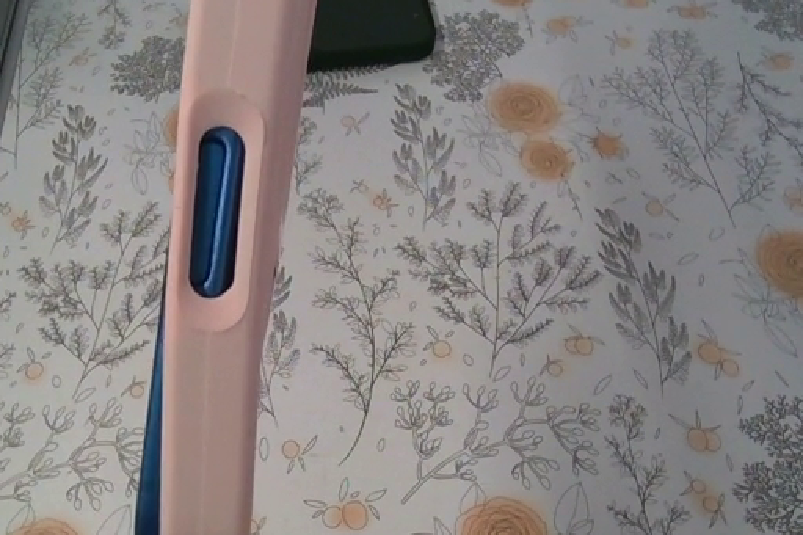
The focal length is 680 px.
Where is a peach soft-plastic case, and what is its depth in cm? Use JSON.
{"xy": [250, 22], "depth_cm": 7.3}
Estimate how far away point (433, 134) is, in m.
0.395
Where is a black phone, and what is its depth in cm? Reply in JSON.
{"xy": [374, 30], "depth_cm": 42.0}
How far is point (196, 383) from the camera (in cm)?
8.2
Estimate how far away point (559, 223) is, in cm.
36.4
